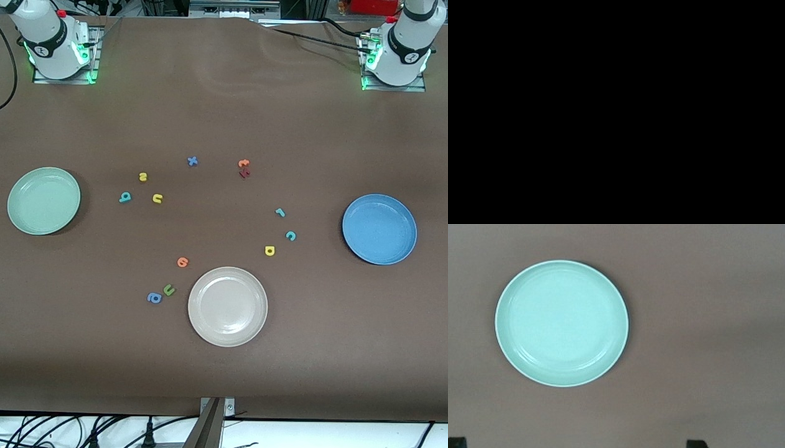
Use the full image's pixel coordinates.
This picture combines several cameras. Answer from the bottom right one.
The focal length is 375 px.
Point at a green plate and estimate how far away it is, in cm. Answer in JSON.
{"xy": [562, 324], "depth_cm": 58.1}
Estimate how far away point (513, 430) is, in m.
0.636
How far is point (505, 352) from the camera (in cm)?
56.9
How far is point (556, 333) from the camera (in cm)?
58.4
